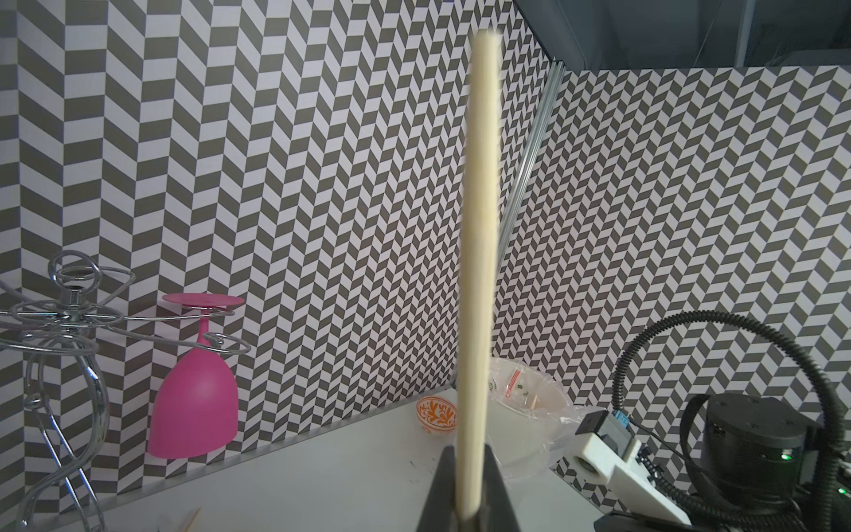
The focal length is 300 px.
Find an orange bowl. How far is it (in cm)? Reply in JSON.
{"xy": [435, 411], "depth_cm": 71.8}
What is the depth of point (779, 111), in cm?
54.3
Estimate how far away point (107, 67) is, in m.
0.297
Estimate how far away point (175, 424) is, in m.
0.323
